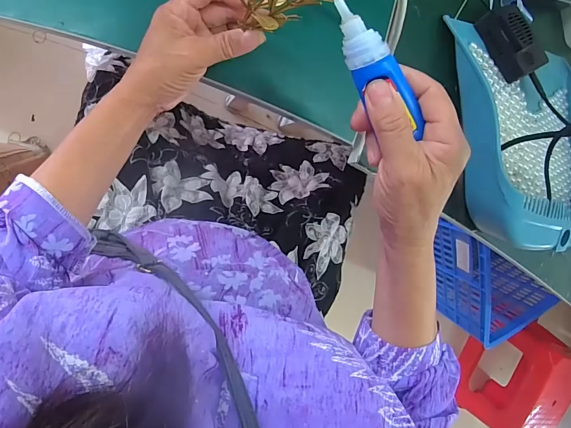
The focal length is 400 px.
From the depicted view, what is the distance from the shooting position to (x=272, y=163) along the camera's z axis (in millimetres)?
667

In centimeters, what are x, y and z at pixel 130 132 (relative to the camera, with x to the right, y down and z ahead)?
(-11.6, -6.3, 28.3)

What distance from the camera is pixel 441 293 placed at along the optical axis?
1.183 meters

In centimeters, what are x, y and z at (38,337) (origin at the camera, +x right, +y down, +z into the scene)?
(-11.6, 6.1, 15.9)

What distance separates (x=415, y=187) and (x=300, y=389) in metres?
0.139

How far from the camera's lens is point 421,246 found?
253mm

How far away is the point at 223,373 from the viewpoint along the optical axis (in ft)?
0.740

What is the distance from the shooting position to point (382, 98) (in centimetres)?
21.8

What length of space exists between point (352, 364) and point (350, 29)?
20.9cm

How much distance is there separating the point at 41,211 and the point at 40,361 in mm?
140

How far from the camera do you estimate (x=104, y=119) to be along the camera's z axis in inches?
10.42

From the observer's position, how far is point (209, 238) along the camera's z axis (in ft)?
1.288

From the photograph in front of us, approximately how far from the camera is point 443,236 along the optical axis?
1.094 m

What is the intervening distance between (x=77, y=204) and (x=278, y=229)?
29.4cm

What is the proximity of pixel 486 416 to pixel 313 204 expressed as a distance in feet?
4.275

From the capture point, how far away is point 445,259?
111.2cm

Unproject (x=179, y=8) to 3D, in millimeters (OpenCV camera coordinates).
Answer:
(-69, -154, 260)

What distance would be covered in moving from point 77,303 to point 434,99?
9.05 inches
